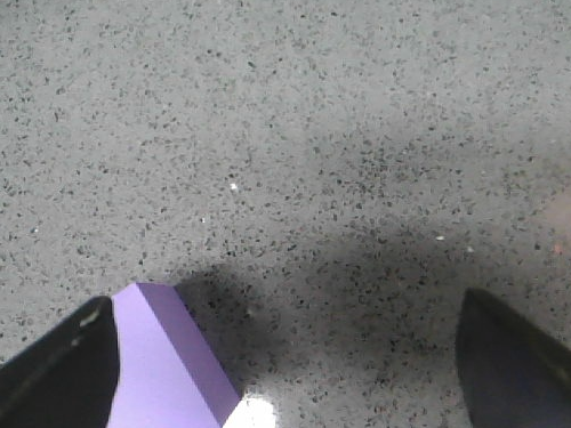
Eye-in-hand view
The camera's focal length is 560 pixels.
[INFO] camera range to pixel 401,47: 277 mm
[INFO] depth reading for pixel 22,184: 270 mm
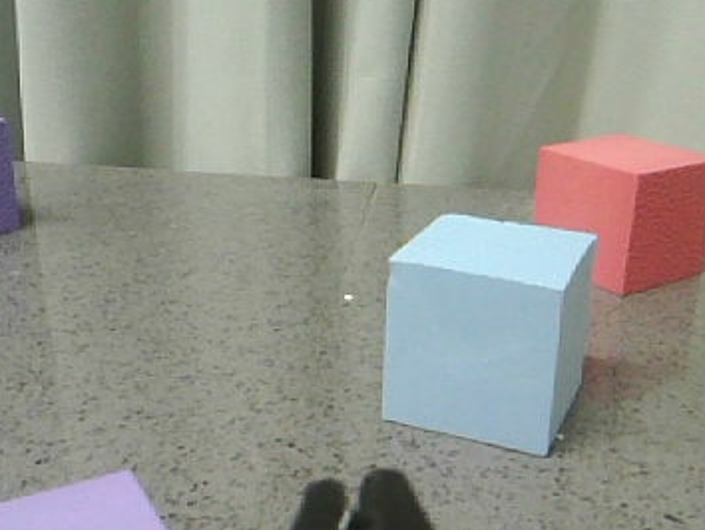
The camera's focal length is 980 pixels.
[INFO] camera range to pixel 413,262: 327 mm
[INFO] depth reading for pixel 132,353: 392 mm
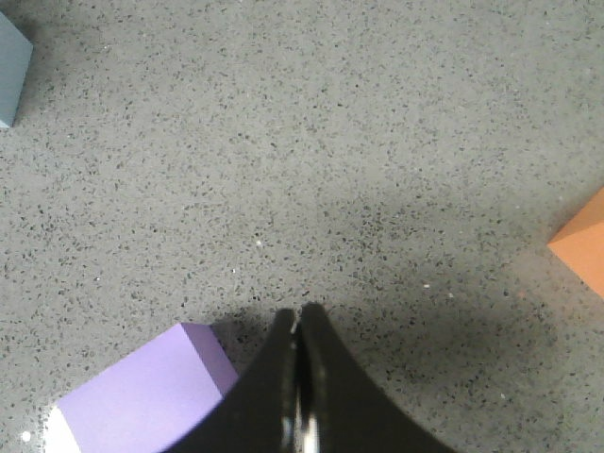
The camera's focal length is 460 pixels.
[INFO] camera range to pixel 483,299: 263 mm
[INFO] depth reading for pixel 287,248: 272 mm
